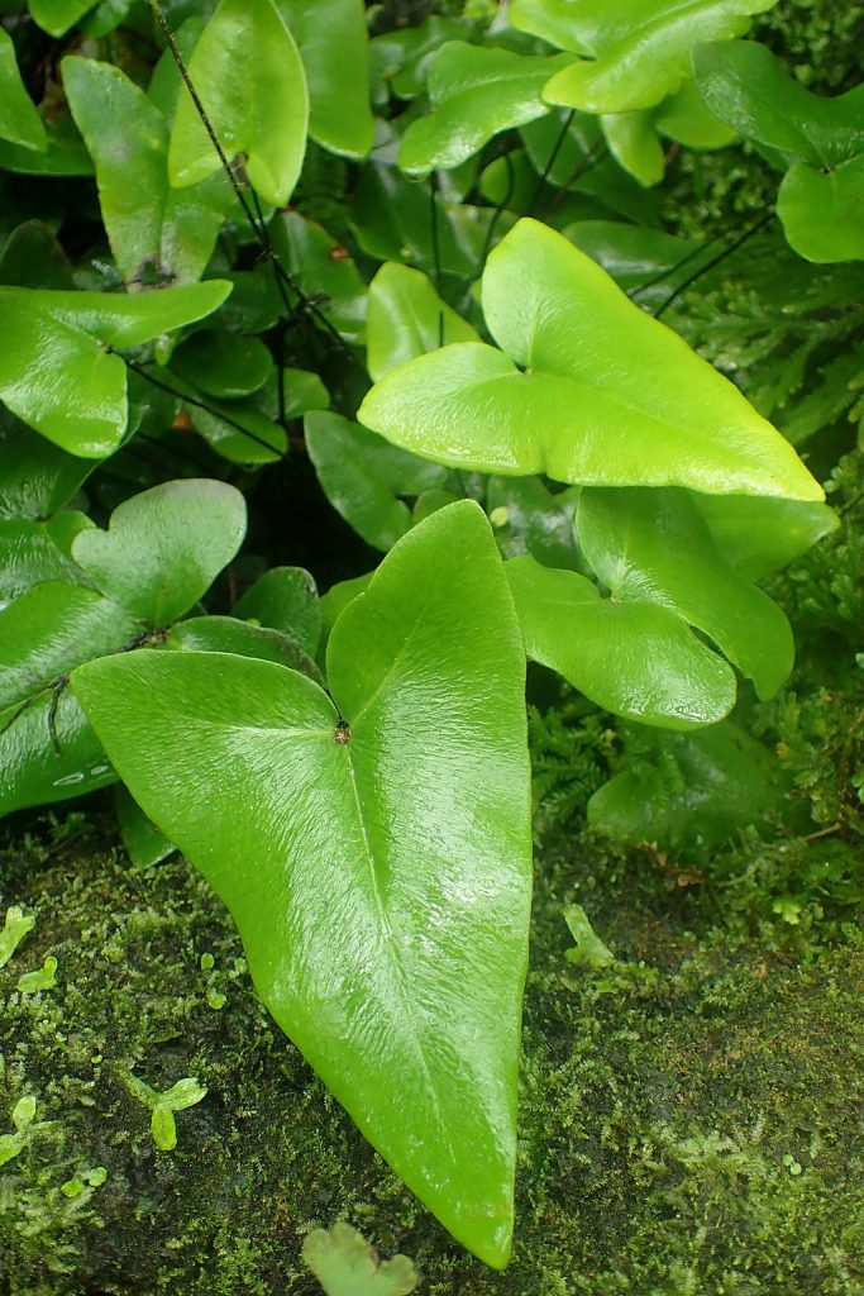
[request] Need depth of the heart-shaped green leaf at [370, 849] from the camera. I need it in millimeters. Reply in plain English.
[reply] The heart-shaped green leaf at [370, 849] sits about 98 millimeters away.
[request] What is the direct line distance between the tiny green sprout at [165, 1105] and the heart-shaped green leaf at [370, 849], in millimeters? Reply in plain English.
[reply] It's about 37 millimeters.
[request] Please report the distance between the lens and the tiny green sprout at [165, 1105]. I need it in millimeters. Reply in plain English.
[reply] It's about 114 millimeters away.
